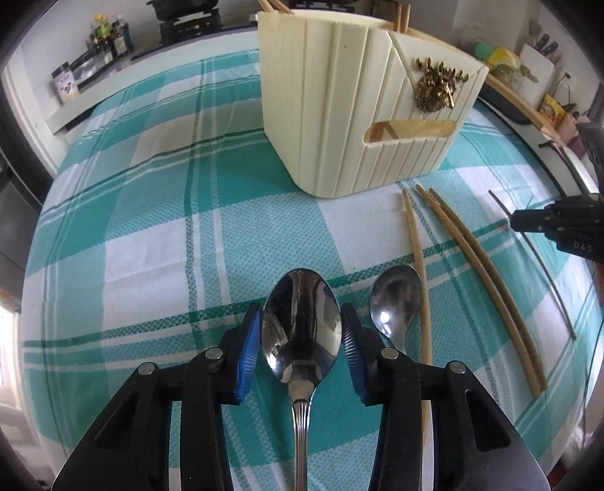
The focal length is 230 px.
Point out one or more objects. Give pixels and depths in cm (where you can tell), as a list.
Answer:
- big spoon (301, 332): 9.2 cm
- cream utensil holder (340, 113): 9.9 cm
- dark chopstick (544, 268)
- desk (151, 234): 14.2 cm
- small spoon (396, 298): 10.6 cm

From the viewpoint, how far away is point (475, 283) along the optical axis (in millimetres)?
134

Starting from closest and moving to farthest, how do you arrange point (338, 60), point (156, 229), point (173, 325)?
point (338, 60) → point (173, 325) → point (156, 229)

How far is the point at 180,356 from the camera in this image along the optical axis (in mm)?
107

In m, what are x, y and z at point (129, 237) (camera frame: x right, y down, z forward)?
(-0.128, -0.010, 0.140)

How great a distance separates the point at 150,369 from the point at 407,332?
128 mm

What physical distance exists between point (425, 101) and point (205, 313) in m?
0.175

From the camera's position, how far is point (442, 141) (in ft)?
0.468

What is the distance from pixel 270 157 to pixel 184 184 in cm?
7.3

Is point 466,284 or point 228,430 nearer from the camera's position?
point 228,430

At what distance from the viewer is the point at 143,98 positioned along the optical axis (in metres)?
0.262

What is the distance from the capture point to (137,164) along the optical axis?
0.178m

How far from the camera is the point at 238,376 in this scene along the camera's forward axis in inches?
2.66

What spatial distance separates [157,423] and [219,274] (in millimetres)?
95

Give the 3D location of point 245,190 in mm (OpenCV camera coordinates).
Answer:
(-39, -44, 162)

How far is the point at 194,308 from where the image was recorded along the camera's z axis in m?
0.121

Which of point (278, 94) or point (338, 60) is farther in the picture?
point (278, 94)

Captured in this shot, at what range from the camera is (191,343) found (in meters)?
0.112
